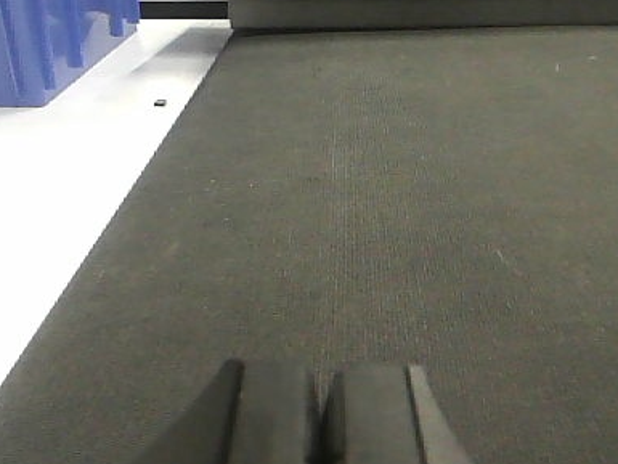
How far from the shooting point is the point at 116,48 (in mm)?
1084

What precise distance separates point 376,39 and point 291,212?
55.1cm

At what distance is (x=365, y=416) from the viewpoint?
9.6cm

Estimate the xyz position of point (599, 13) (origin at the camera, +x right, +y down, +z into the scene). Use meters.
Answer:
(0.386, -0.290, 1.069)

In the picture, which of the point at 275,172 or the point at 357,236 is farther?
the point at 275,172

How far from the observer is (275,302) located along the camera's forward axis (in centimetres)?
41.3

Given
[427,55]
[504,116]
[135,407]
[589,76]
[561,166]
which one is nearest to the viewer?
[135,407]

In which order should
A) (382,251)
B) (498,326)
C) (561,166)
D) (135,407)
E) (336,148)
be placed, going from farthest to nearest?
(336,148)
(561,166)
(382,251)
(498,326)
(135,407)

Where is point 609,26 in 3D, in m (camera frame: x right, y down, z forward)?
(0.386, -0.264, 1.034)

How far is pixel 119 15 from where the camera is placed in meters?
1.104

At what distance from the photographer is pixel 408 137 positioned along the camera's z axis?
65.4cm

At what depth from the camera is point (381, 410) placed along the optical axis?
98 millimetres

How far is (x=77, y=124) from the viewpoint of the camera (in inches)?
30.50

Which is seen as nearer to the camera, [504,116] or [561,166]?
[561,166]

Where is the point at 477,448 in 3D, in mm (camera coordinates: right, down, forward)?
(65, 83, 304)

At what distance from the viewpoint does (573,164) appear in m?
0.580

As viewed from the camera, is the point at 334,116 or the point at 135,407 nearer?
the point at 135,407

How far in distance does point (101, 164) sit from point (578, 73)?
0.485 m

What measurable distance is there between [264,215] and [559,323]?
0.686 feet

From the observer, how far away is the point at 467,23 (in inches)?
41.54

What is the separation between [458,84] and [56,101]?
0.423m

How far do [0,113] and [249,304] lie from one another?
0.528 m

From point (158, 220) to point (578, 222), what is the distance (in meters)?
0.267
